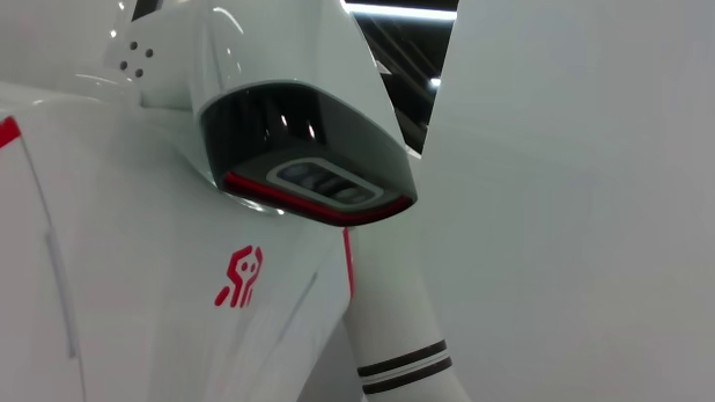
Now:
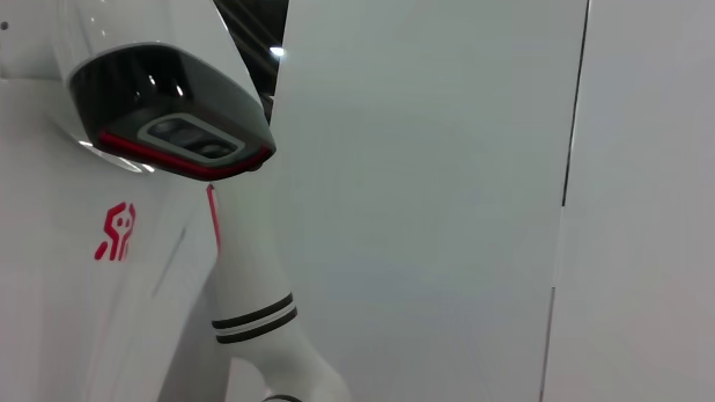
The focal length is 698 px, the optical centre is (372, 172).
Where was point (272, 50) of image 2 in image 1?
[432, 80]
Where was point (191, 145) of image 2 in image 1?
[324, 189]
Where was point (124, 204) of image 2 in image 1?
[250, 247]
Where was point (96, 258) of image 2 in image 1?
[216, 304]
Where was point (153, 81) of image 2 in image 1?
[285, 122]
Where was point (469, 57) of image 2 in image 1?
[645, 102]
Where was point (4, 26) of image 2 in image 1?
[149, 53]
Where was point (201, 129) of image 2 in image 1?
[335, 174]
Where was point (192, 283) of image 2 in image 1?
[319, 330]
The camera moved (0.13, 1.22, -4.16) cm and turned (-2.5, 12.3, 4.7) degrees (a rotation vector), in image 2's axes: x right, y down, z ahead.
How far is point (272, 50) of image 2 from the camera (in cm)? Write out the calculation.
In image 1: (432, 80)
Lens distortion: small
With the camera's turn undone = (432, 80) rotated by (2.5, -12.3, -4.7) degrees = (272, 50)
Disparity in x = 272 - 272 = 0 px, too small to triangulate
Estimated depth ~ 427.9 cm
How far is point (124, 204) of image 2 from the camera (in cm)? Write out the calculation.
In image 1: (250, 247)
Lens distortion: small
With the camera's turn undone = (250, 247) rotated by (2.5, -12.3, -4.7) degrees = (94, 237)
Disparity in y = 237 - 204 = 33 px
Pixels from centre = 237 - 172 = 65 px
Depth = (focal length * move down - pixels from centre * move ahead) / disparity = (698 * 1.22 - 65 * (-4.16)) / 33 = (851.56 - (-270.4)) / 33 = 1121.96 / 33 = 34.0 cm
